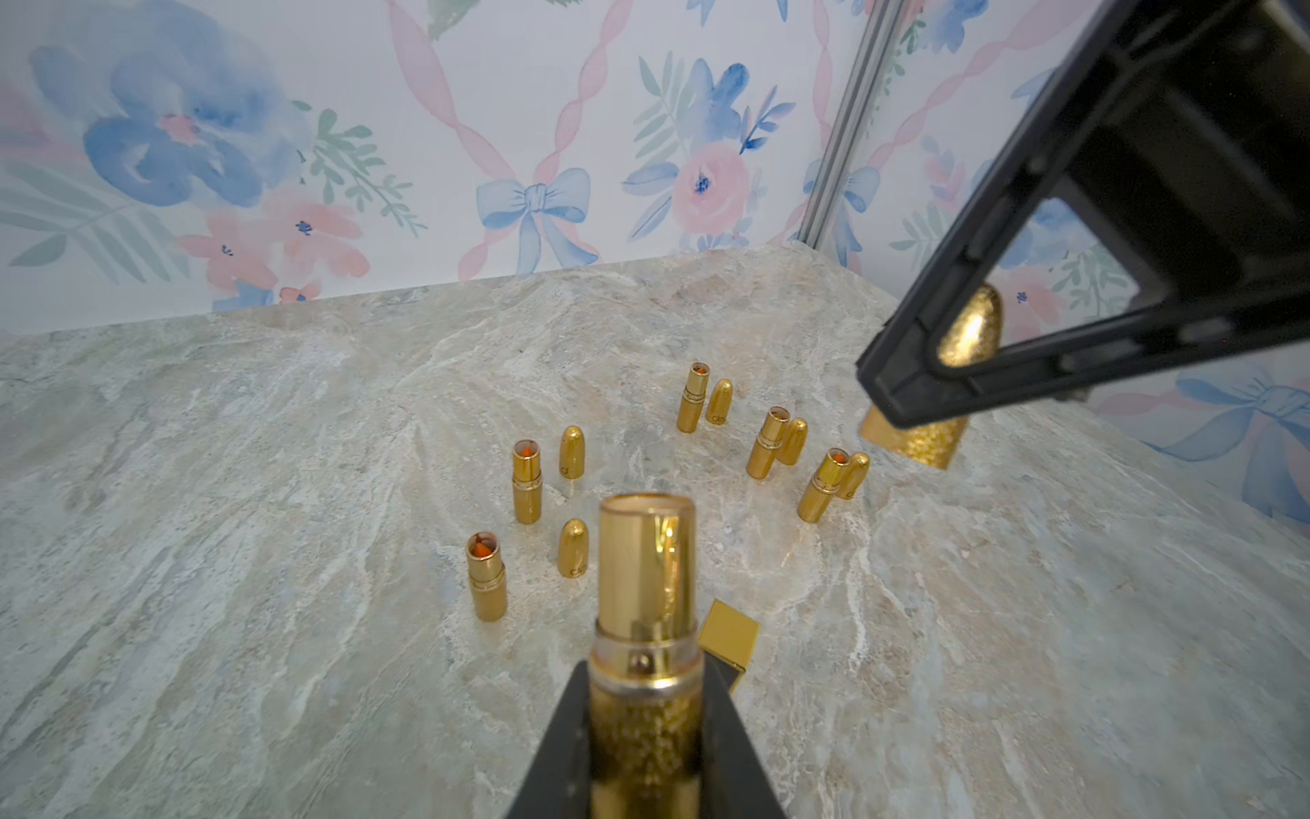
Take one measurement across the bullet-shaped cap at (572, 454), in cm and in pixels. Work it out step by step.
Real span ≈ 4.1 cm
Endpoints: (572, 426), (572, 480)
Span in the image = 480 - 426 = 54 px
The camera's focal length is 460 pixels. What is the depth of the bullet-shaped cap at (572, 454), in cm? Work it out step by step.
Distance from the camera = focal length × real span / span in the image = 460 × 4.1 / 54 = 34.9 cm
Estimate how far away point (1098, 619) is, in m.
0.326
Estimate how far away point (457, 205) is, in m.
0.518
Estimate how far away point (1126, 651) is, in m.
0.311
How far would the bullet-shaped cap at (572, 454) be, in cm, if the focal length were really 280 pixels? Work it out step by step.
Distance from the camera = focal length × real span / span in the image = 280 × 4.1 / 54 = 21.3 cm
